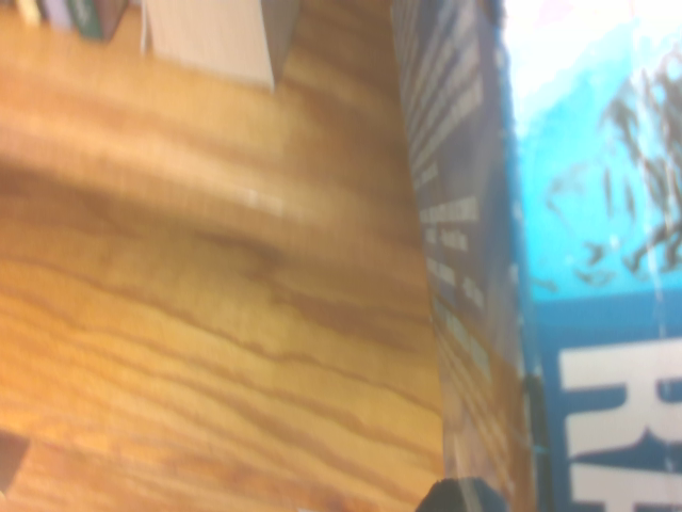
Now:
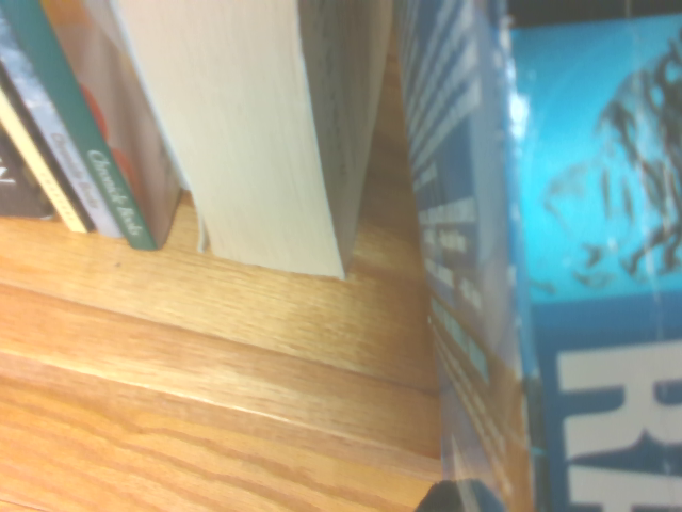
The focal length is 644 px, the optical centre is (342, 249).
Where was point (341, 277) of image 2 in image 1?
[271, 87]
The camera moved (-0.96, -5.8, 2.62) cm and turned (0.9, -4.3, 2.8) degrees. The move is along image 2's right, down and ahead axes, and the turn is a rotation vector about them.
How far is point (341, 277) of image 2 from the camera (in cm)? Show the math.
Match in image 1: (271, 87)
Lens distortion: small
Corrected for the turn = (271, 87) rotated by (-0.9, 4.3, -2.8) degrees = (312, 101)
Disparity in y = 101 - 277 = -176 px
Pixels from centre = 101 - 249 = -148 px
Depth = (focal length · move down - pixels from centre · move ahead) / disparity = (644 · (-5.8) - (-148) · 2.62) / (-176) = (-3735.2 - (-387.76)) / (-176) = -3347.44 / (-176) = 19.0 cm
